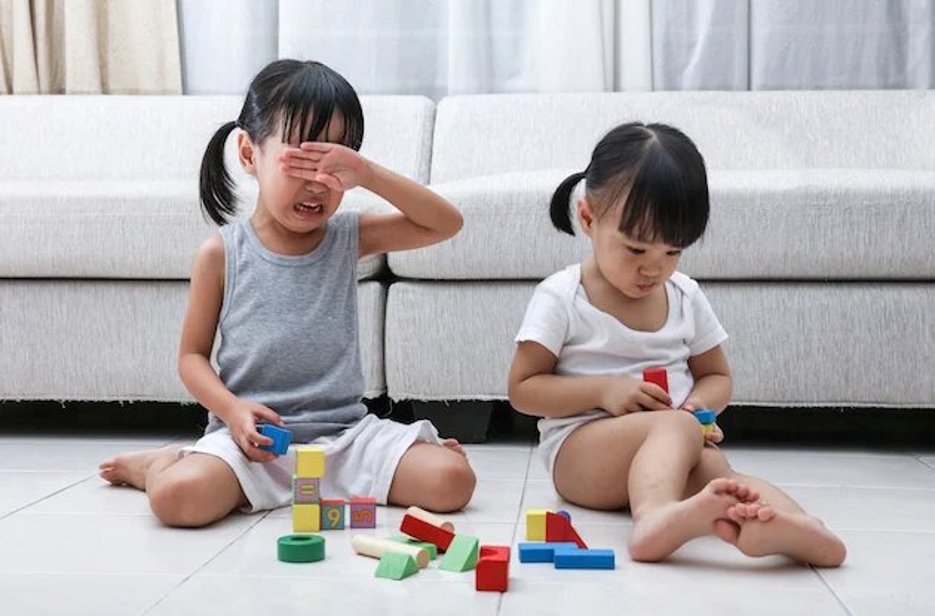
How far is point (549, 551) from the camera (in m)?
1.27
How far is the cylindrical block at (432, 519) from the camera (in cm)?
132.1
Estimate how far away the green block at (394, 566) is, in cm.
119.8
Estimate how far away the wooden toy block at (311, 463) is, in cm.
139.8
